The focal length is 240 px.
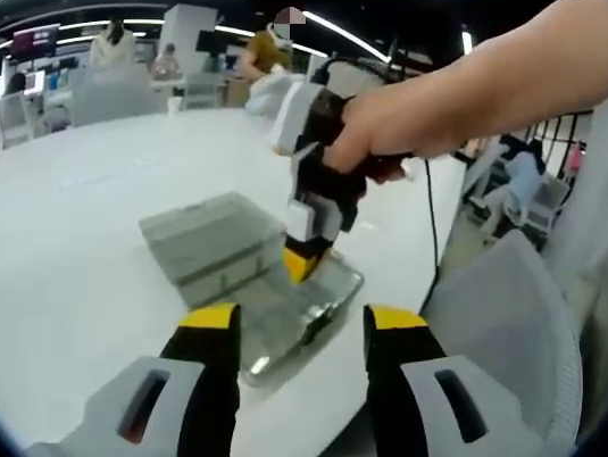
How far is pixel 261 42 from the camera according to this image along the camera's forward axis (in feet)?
4.095

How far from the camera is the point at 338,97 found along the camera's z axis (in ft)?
0.587

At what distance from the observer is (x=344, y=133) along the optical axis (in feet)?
0.550

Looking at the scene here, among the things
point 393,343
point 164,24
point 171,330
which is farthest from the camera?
point 164,24

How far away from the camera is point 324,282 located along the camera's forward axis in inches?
11.60

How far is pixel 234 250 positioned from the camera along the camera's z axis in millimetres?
287

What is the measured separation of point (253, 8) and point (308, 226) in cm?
530.5

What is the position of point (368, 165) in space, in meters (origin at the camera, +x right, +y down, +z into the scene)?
(0.056, -0.054, 0.199)

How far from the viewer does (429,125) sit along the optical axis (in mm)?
134

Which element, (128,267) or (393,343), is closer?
(393,343)

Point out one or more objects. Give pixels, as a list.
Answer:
- round white table (48, 246)

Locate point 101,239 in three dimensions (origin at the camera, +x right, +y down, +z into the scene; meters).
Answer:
(-0.290, 0.025, 0.257)

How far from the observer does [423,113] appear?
13.0 centimetres

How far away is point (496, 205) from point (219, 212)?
10.241 feet

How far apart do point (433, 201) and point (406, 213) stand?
0.178 meters

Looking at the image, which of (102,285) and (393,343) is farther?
(102,285)

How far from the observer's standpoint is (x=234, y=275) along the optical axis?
0.858 ft

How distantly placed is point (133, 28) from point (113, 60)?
313.1 cm
